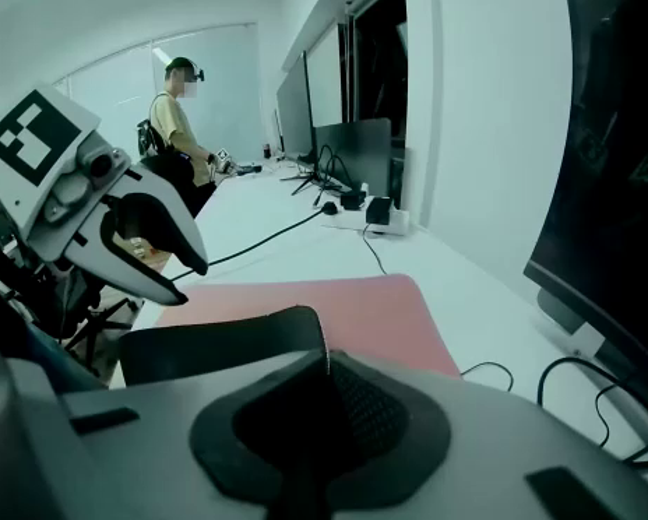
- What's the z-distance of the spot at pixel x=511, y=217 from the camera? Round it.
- 30 centimeters
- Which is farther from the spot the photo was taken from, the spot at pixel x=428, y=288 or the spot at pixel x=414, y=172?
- The spot at pixel x=414, y=172
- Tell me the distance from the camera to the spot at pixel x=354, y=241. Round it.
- 45 centimeters
